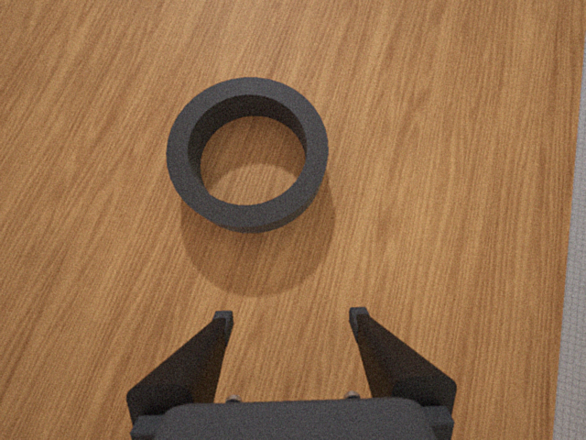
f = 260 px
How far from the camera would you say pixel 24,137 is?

7.7 inches

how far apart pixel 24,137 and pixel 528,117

14.8 inches

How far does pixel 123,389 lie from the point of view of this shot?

6.3 inches

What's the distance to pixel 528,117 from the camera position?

7.8 inches

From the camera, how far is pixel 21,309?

6.7 inches

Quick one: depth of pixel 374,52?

8.3 inches

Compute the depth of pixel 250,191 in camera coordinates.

7.3 inches

